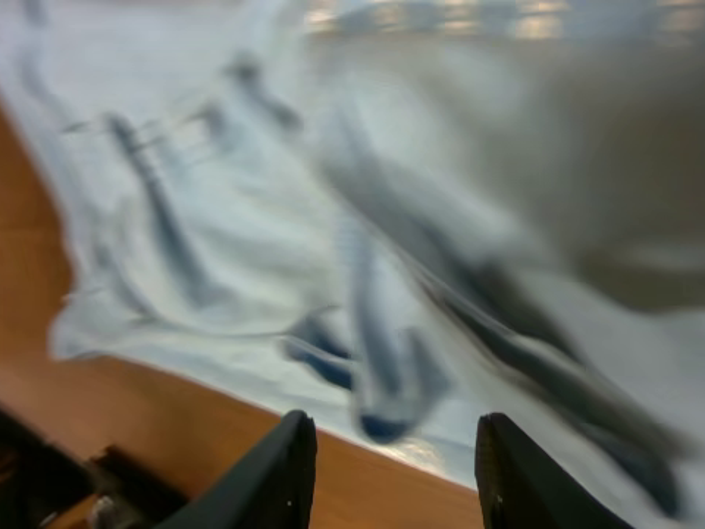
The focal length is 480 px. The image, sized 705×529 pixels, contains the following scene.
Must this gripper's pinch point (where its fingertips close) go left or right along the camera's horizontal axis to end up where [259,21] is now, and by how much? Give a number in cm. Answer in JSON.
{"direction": "left", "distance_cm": 4.1}

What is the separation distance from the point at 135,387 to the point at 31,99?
0.656 ft

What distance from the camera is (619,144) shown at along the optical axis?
0.400 ft

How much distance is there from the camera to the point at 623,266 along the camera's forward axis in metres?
0.13

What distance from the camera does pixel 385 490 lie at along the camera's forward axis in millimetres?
232

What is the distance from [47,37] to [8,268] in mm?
255

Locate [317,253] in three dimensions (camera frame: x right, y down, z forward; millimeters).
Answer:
(-13, -4, 195)

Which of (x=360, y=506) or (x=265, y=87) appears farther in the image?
(x=360, y=506)

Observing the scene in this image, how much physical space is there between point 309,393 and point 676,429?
15.8 centimetres

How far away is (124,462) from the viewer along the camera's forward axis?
0.43 metres

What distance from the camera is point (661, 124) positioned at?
0.12 m

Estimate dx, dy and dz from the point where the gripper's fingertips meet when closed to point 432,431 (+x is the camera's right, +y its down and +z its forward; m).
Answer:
(0.026, 0.035, 0.103)

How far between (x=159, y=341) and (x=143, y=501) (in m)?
0.17

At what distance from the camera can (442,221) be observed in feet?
0.52

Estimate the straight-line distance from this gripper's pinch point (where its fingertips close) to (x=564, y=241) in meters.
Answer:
0.08

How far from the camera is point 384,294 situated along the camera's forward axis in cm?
18.1

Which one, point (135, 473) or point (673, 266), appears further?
point (135, 473)

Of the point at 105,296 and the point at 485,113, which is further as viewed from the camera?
the point at 105,296

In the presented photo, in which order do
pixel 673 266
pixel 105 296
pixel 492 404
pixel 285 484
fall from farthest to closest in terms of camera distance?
pixel 105 296, pixel 492 404, pixel 673 266, pixel 285 484

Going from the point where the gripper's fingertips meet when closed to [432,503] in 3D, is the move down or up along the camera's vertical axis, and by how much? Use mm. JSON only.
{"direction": "down", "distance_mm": 75}

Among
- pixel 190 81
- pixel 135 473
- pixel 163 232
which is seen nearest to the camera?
pixel 190 81

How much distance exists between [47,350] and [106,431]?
0.294 ft

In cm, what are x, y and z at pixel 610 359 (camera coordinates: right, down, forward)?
(8.1, 3.0, 14.3)

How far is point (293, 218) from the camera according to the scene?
0.20m

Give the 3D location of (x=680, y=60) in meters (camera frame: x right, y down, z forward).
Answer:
(0.080, -0.050, 0.109)

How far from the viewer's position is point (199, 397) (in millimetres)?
309
